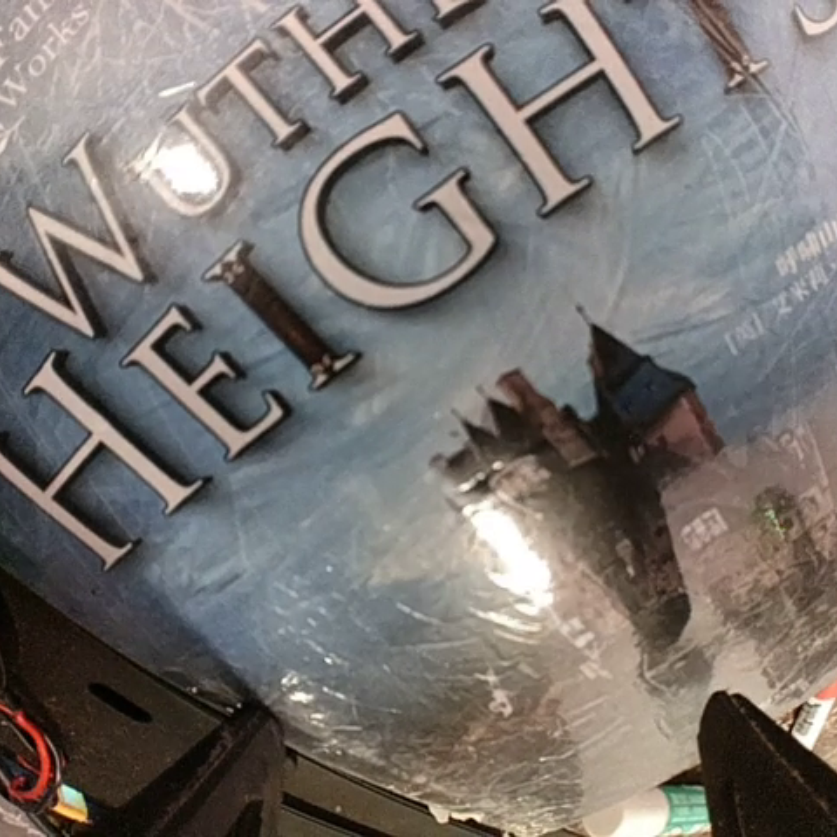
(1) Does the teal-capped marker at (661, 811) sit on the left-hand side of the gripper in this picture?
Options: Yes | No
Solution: No
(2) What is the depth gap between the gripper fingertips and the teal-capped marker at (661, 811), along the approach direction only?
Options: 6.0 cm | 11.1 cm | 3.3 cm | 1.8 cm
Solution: 3.3 cm
